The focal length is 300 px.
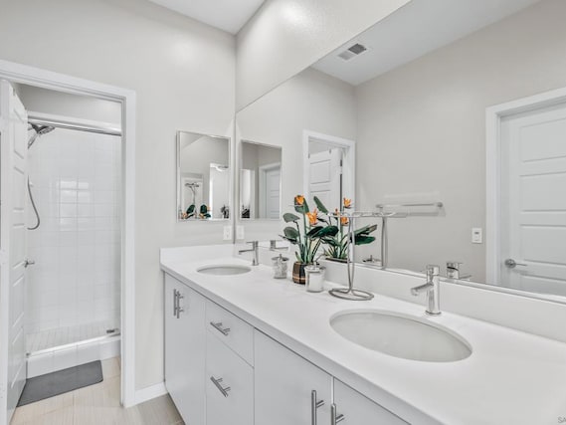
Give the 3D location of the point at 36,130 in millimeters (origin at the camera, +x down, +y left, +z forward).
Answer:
(-727, 2191, 2741)

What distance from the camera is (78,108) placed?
2.69m

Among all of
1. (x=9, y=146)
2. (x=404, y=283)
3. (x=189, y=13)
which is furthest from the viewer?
(x=189, y=13)

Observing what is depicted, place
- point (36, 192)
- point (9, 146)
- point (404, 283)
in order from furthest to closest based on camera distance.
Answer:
point (36, 192) → point (9, 146) → point (404, 283)

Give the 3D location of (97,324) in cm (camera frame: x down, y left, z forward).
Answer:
(109, 178, 295)

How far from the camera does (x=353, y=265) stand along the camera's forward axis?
1215 millimetres

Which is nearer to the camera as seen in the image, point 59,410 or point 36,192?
point 59,410

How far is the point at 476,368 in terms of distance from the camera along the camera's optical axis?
62 cm

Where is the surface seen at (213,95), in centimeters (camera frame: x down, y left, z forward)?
(-87, 51, 224)

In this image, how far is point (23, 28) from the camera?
1.61 meters

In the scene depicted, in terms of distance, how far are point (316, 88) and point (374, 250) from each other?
3.00 feet

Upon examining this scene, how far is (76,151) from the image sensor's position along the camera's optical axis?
9.65 feet

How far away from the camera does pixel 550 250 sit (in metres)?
0.78

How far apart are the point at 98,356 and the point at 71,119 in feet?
6.50

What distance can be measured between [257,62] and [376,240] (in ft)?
5.09

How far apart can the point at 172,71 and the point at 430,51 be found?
166 cm

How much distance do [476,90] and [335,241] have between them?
0.81 metres

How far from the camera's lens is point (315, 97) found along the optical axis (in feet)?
5.20

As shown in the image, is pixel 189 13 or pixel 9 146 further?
pixel 189 13

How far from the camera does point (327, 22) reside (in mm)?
1475

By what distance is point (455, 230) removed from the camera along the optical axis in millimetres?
991

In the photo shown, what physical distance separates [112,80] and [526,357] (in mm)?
2294

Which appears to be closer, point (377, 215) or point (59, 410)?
point (377, 215)
